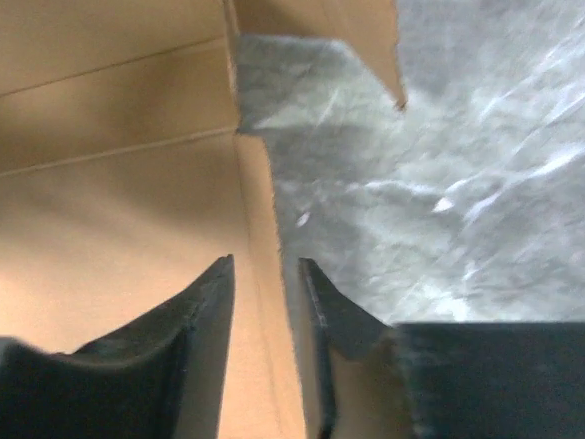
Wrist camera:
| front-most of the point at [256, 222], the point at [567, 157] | The point at [567, 157] |
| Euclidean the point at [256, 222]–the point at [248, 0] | 12.4 centimetres |
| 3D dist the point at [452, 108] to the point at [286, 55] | 9.5 centimetres |
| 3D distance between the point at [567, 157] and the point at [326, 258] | 13.0 centimetres |
